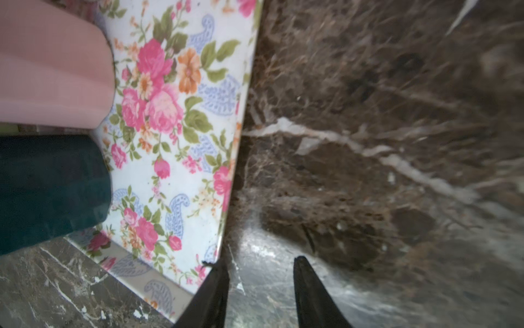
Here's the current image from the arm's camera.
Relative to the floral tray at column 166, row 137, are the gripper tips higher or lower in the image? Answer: lower
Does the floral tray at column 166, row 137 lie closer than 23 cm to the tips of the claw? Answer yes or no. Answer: yes
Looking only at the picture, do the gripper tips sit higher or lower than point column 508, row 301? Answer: higher
